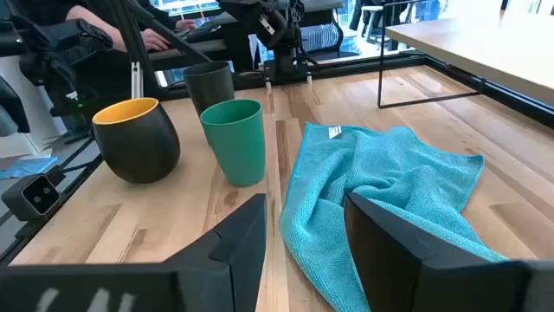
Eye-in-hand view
> If the next step is grabbing the teal cup at (231, 133), which way, right or left in the camera image, should the gripper head?
left
> To line up the gripper with the teal cup at (231, 133), which way, left or right, should the gripper be moved in the camera's view?
left
> Looking through the wrist camera, on which side of the gripper would you find the black cup at (137, 139): left or right?
left
